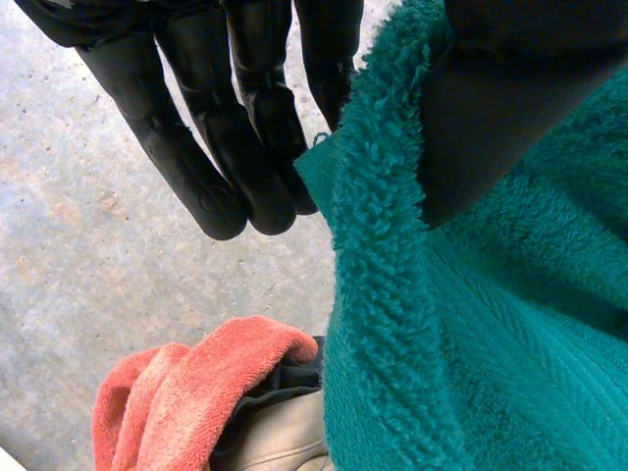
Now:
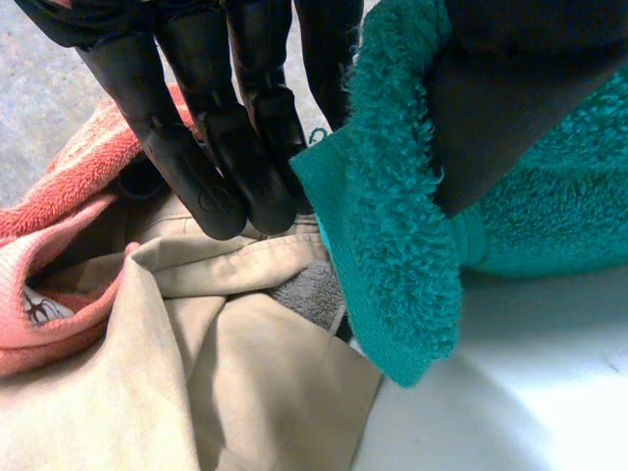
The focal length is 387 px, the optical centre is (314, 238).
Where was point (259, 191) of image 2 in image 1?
moved
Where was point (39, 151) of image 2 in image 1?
[72, 346]
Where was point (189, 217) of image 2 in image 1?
[273, 459]
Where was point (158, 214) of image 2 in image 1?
[242, 459]
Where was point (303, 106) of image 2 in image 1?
[308, 254]
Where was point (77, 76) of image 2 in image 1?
[103, 271]
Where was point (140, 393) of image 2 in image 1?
out of view
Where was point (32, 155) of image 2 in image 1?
[66, 351]
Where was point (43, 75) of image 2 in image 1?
[74, 276]
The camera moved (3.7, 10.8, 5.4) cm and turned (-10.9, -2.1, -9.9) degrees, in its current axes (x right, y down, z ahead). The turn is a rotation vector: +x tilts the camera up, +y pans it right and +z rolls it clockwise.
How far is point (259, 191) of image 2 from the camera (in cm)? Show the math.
Match in image 1: it moved, so can't triangulate
Estimated depth ≈ 12.5 cm
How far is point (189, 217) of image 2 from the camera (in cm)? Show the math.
Match in image 1: (273, 459)
Lens distortion: small
With the camera's turn undone = (273, 459) rotated by (10.9, 2.1, 9.9) degrees = (262, 362)
Parallax in y = 362 - 217 = 145 px
Pixels from centre = 362 - 238 = 124 px
Depth = (focal length · move down - pixels from centre · move ahead) / parallax = (387 · 10.8 - 124 · 5.4) / 145 = (4179.6 - 669.6) / 145 = 3510 / 145 = 24.2 cm
